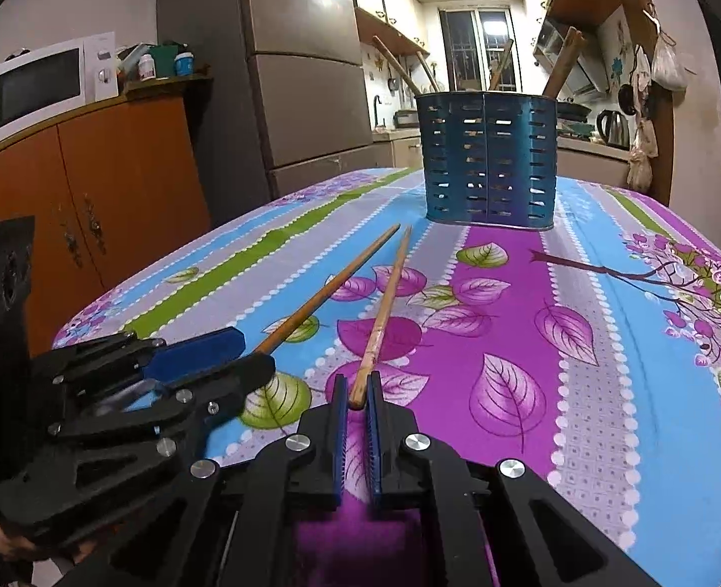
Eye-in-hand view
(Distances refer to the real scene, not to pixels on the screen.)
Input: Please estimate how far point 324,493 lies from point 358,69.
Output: 128.9 centimetres
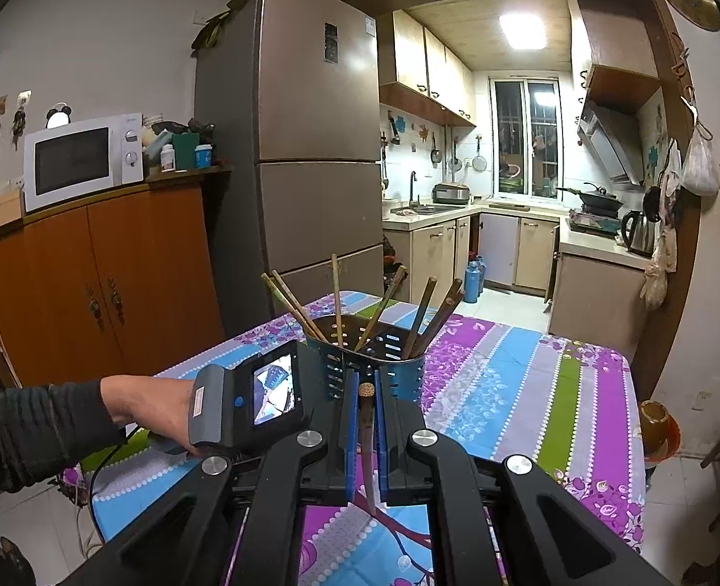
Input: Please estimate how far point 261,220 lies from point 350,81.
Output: 62.6 centimetres
